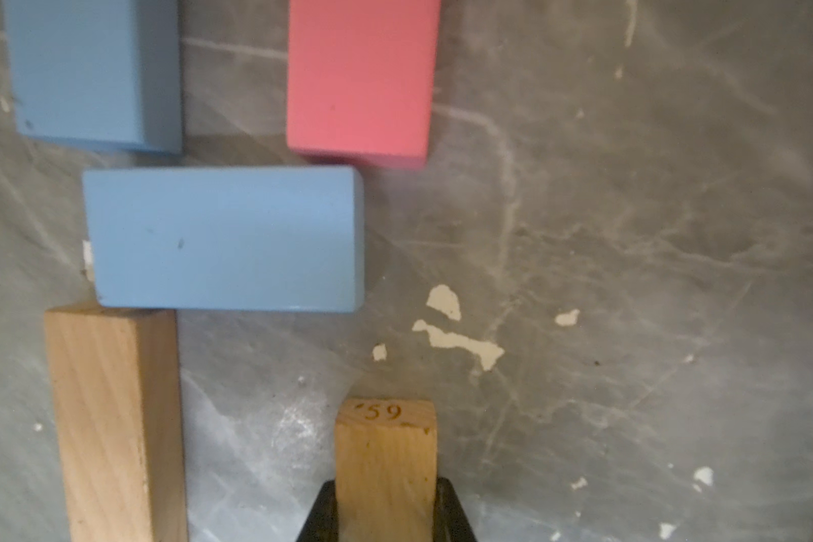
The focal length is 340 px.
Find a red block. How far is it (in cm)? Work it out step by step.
Location: (360, 42)
Opposite edges: (288, 78), (432, 83)
Size in the image = √((432 - 288)² + (83 - 78)²) = 144 px
Physical size ≈ 2.8 cm
Depth = focal length · physical size / size in the image = 340 · 2.8 / 144 = 6.6 cm
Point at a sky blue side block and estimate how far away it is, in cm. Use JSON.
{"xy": [231, 237], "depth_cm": 7.3}
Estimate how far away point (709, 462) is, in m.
0.087
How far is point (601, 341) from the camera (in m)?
0.084
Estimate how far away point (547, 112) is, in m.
0.075
